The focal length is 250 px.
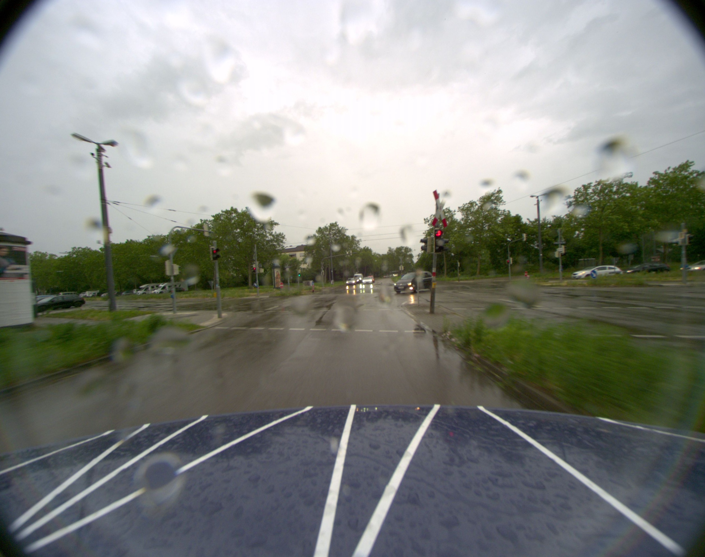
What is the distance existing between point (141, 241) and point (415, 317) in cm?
9723

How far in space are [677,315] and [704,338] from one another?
2859 mm

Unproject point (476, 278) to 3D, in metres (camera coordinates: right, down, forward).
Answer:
(19.76, -0.53, 40.04)

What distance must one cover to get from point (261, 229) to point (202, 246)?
42.9 feet

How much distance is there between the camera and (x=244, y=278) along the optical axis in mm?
70225

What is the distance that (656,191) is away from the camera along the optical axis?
3226 centimetres

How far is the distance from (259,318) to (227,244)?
4336 centimetres

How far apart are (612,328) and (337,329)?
24.5ft

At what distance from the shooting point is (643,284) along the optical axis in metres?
15.3

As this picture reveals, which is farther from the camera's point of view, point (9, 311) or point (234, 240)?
point (234, 240)

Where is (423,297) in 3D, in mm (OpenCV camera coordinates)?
(4293, 1028, 15187)

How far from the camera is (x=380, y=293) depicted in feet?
67.3

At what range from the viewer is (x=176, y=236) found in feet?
192

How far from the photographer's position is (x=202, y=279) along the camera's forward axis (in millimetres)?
69030

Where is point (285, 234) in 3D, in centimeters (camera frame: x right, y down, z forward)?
(-1371, -929, 4970)

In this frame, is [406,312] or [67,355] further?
[406,312]

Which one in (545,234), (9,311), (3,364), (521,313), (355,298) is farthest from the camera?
(545,234)

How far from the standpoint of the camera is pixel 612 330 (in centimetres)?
617

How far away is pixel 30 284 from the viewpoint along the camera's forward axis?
1117 centimetres

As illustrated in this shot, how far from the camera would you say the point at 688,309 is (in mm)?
8140

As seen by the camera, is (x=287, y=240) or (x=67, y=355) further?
(x=287, y=240)

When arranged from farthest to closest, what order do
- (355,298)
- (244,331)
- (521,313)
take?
(355,298)
(521,313)
(244,331)

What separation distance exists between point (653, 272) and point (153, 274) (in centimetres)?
8546
